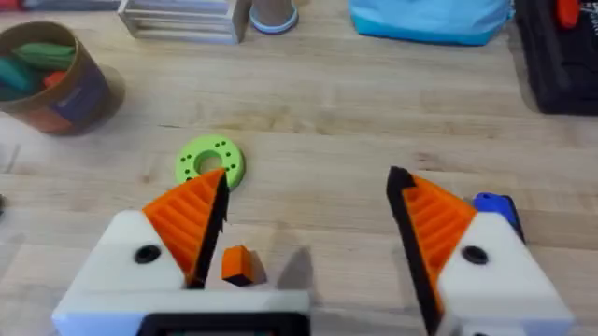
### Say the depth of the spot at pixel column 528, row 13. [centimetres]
51.7 centimetres.

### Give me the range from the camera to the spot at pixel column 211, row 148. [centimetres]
45.9 centimetres.

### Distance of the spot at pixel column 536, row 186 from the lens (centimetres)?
44.2 centimetres.

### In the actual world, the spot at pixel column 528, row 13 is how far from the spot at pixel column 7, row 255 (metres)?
0.796 metres.

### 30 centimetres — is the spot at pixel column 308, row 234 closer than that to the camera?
Nope.

